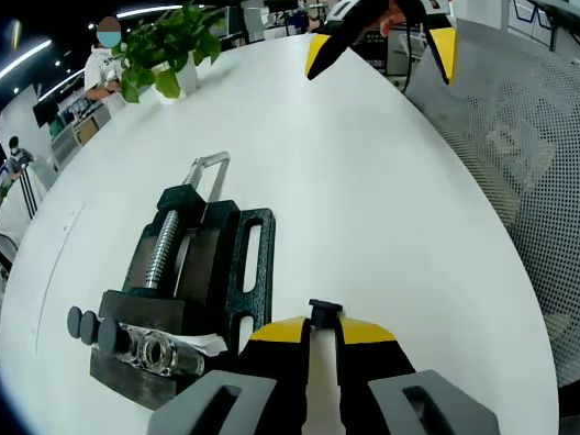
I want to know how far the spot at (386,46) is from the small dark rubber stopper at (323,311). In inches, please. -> Approx. 120.5 inches.
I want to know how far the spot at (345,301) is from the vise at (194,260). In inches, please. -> Approx. 3.8 inches.
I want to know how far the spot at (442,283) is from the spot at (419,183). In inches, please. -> Approx. 3.7 inches.
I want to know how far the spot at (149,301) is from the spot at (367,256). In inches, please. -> Approx. 5.4 inches.
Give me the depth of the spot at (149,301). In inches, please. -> Approx. 4.1 inches.
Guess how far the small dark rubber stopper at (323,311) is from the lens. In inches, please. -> Approx. 4.7 inches.
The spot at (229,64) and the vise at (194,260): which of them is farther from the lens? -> The spot at (229,64).
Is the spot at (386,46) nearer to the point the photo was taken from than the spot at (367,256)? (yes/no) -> No.
